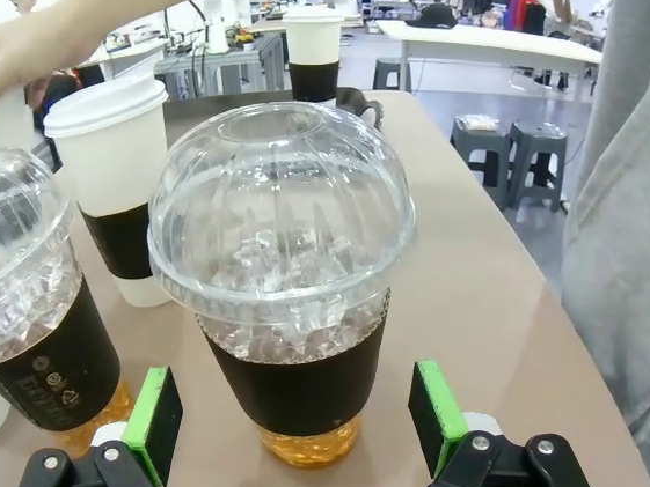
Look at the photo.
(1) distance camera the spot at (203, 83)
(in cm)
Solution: approx. 220.0 centimetres
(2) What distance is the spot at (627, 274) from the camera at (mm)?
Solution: approx. 240 millimetres
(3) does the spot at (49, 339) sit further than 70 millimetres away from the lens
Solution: yes
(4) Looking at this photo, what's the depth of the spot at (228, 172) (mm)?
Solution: approx. 110 millimetres
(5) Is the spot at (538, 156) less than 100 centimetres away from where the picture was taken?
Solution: no
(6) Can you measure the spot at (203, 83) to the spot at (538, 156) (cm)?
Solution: approx. 193.0 centimetres
